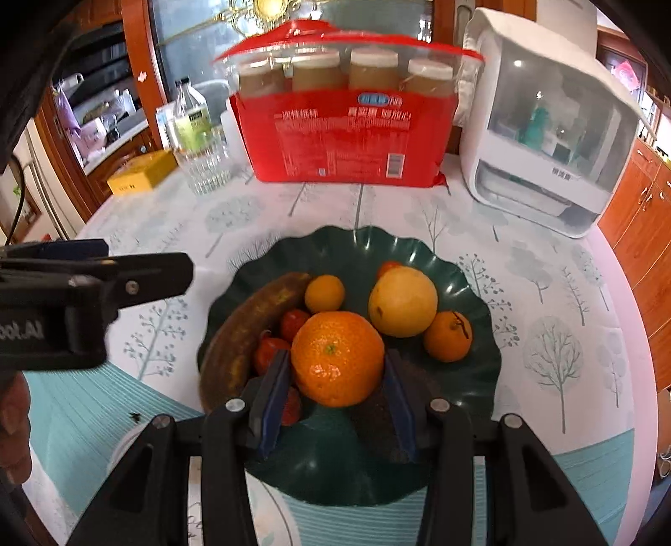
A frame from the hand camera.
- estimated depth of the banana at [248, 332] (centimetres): 18
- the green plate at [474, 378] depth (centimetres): 17
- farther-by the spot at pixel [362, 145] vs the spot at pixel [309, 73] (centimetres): 8
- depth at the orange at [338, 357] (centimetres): 10
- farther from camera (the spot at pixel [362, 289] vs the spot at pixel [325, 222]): spot at pixel [325, 222]
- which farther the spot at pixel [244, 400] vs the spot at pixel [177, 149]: spot at pixel [177, 149]
